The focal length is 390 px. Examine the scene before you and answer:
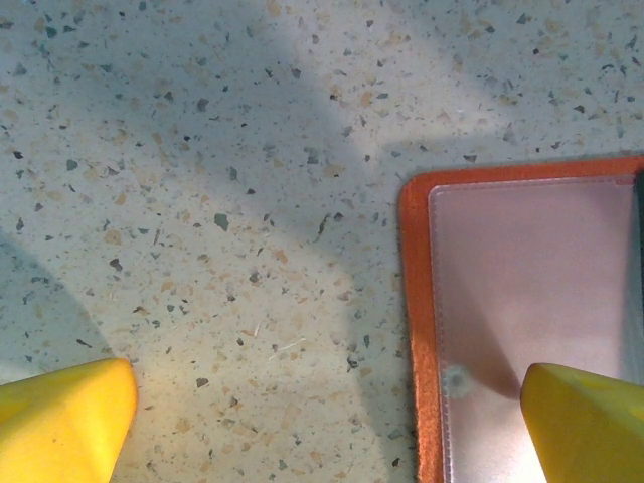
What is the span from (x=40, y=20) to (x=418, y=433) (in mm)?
137

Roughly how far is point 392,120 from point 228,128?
0.04 meters

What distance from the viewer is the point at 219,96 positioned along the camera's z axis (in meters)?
0.10

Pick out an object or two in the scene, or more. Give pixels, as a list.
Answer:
- clear window [523,283]

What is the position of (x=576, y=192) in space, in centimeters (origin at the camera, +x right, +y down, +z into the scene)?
(6.5, -1.2, 9.9)

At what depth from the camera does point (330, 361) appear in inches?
3.83

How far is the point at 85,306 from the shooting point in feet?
0.31

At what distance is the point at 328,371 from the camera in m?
0.10

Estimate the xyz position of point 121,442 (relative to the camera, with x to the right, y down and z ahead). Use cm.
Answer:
(-4.6, 4.6, 8.8)

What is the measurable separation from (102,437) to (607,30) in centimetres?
15.2

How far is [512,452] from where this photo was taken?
0.10 meters

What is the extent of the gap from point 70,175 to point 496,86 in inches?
4.23

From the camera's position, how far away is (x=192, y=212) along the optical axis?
96mm

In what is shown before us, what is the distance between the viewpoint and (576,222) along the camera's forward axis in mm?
99

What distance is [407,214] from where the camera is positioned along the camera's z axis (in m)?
0.10
